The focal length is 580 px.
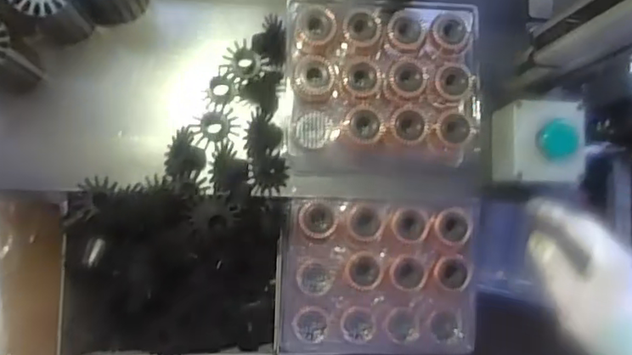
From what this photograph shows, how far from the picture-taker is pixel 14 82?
56.5 cm

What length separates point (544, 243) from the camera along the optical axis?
0.469 meters

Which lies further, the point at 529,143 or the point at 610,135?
the point at 610,135

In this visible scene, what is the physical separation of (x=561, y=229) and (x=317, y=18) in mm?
291

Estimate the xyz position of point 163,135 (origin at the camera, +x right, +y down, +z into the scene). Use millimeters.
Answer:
(-148, -41, 577)

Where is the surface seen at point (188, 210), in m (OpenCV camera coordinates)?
(-0.118, 0.030, 0.545)

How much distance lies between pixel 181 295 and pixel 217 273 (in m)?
0.043

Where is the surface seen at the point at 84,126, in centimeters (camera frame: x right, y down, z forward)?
(-22.4, -4.9, 57.8)

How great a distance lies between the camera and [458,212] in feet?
1.889

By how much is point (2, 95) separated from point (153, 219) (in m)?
0.184

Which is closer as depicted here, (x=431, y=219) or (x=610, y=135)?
(x=431, y=219)

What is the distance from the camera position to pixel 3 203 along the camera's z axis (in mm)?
553

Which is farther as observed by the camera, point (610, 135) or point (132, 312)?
point (610, 135)

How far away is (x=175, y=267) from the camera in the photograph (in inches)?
22.06

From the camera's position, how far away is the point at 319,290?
1.914 feet

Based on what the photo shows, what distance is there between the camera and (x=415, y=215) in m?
0.569

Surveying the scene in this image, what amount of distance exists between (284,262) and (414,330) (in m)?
0.150

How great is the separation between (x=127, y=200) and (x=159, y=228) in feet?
0.126

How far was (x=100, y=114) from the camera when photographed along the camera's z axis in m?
0.579

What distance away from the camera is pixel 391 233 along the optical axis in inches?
22.34

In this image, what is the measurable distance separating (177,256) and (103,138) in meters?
0.138
